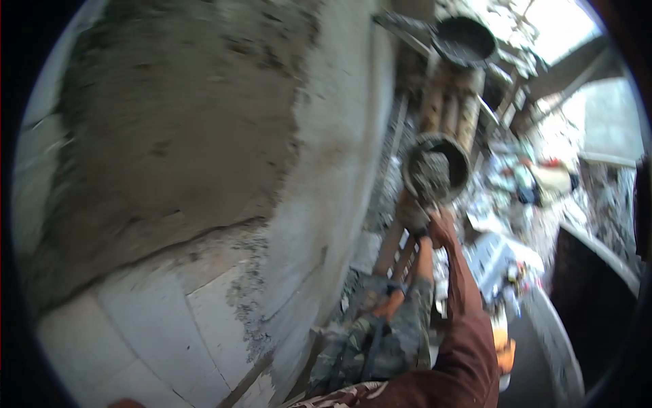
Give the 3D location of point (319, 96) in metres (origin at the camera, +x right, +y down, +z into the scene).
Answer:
(-0.039, -0.377, 0.642)

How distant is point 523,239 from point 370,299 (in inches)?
101.77

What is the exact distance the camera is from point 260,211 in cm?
55.2

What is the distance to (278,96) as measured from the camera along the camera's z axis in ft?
1.517

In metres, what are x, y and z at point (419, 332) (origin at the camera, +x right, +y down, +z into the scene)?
(0.240, 0.343, 0.463)

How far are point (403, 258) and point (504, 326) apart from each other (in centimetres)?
236.7

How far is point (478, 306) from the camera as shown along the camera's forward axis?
324 mm

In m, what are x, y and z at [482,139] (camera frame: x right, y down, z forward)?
(1.820, -0.816, 1.947)

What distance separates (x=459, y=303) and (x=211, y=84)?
25.40 inches

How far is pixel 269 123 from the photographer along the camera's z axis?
470 millimetres

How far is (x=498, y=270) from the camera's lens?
1557 millimetres

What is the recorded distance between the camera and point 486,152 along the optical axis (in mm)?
1953

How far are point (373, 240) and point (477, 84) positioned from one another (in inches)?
92.27

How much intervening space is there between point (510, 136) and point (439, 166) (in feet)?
7.234

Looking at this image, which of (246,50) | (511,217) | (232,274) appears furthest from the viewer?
(511,217)

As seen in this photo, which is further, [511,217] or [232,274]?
[511,217]

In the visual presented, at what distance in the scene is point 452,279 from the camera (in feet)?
1.390

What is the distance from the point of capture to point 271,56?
14.25 inches

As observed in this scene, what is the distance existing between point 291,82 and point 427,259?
0.757 m

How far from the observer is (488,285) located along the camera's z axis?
1.669 metres

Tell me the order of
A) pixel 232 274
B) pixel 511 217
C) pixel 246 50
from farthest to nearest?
pixel 511 217
pixel 232 274
pixel 246 50

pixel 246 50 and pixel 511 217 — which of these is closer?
pixel 246 50
